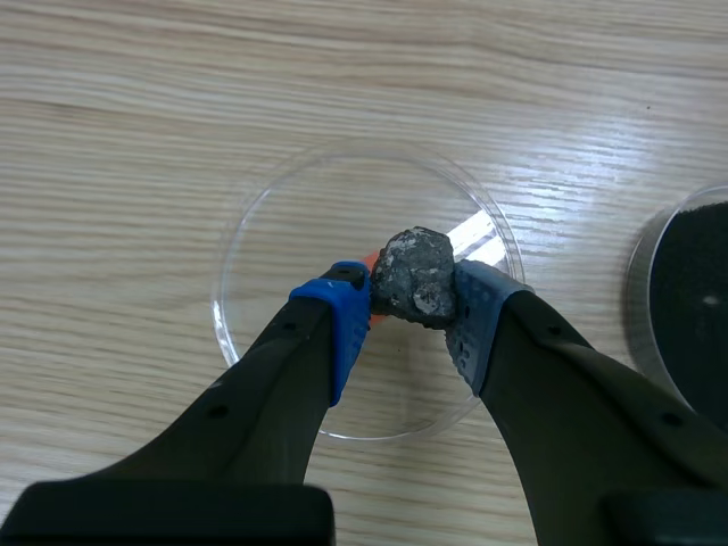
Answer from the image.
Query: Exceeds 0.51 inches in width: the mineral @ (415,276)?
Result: Yes
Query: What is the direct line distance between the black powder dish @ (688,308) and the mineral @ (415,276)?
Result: Estimated: 3.4 inches.
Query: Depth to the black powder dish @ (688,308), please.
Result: Looks like 5.4 inches.
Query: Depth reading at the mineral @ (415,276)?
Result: 5.3 inches, roughly.
